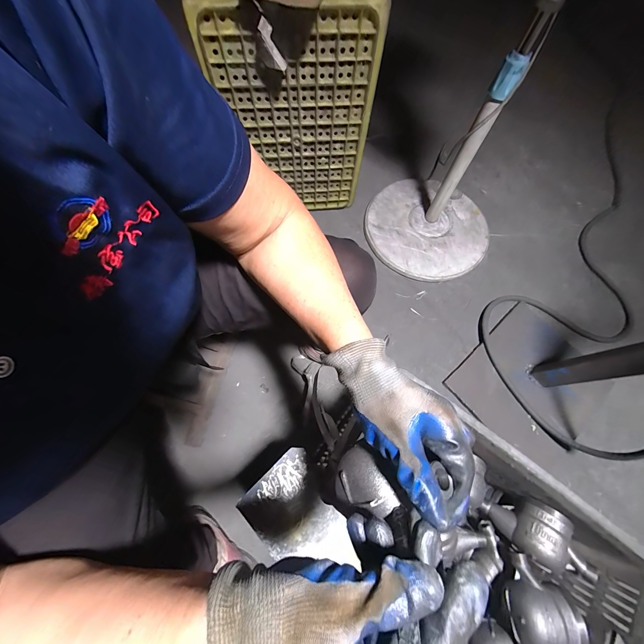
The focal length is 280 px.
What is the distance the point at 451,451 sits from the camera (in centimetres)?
20.5

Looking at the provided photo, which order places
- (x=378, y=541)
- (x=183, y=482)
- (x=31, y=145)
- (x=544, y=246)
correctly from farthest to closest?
(x=544, y=246)
(x=183, y=482)
(x=378, y=541)
(x=31, y=145)

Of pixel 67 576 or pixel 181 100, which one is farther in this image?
pixel 67 576

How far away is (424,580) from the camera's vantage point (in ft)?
0.517

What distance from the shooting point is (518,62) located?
0.470 m

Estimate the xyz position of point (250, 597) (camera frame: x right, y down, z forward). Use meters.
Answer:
(-0.043, 0.167, 0.169)

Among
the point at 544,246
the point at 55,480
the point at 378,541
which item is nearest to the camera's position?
the point at 378,541

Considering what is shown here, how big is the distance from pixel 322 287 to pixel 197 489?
0.625 metres

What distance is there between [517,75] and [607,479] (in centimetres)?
88.3

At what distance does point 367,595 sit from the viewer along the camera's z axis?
15.6 centimetres

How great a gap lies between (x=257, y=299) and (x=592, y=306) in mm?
957

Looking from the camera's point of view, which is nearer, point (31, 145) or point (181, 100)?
point (31, 145)

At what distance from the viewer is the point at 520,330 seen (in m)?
0.768

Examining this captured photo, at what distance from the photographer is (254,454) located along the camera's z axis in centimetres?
66.2

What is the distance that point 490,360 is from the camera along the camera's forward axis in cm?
73.6

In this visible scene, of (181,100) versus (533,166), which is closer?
(181,100)

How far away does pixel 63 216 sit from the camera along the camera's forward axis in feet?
0.460

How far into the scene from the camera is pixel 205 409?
65.7cm

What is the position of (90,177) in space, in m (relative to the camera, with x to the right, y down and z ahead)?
(-0.118, -0.074, 0.142)

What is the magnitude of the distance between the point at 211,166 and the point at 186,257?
0.076 meters

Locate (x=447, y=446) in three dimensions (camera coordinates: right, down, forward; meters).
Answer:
(0.093, 0.093, 0.208)

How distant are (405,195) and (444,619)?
972 millimetres

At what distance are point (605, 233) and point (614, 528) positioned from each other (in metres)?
0.901
